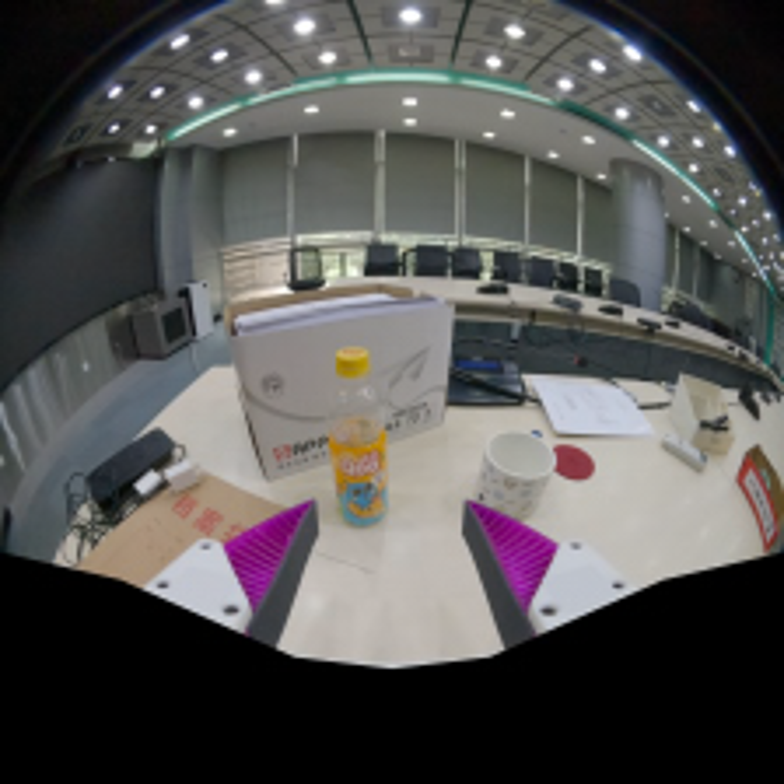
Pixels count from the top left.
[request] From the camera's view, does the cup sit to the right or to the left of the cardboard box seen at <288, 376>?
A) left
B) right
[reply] B
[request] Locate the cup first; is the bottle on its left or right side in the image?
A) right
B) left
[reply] B
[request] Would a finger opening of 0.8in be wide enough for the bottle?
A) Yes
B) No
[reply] B
